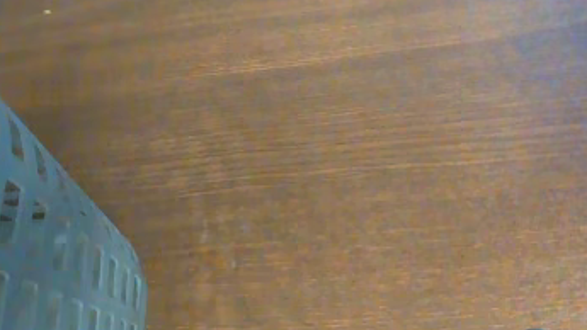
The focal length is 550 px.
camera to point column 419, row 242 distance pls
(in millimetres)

400 millimetres

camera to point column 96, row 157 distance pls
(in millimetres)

470 millimetres

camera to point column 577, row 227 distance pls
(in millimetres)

387 millimetres

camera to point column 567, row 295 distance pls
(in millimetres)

372 millimetres

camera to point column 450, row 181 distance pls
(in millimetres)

414 millimetres

